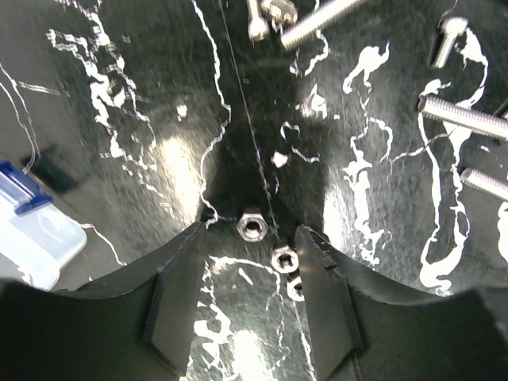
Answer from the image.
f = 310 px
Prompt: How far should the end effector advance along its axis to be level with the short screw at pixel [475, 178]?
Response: 1.2 centimetres from the fingertips.

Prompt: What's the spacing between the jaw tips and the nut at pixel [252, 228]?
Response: 0.6 centimetres away.

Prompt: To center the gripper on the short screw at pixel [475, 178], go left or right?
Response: The answer is right.

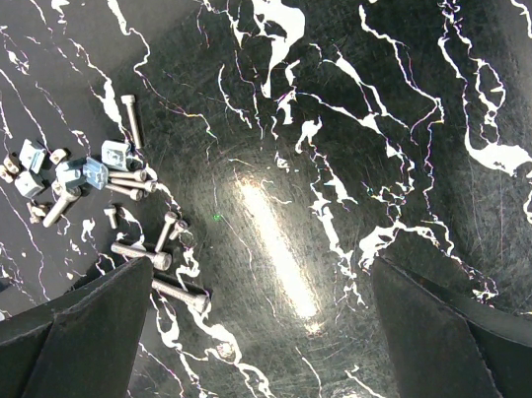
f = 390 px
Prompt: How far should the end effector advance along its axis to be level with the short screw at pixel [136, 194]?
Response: 10.5 centimetres from the fingertips.

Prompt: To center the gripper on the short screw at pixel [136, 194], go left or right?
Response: The answer is left.

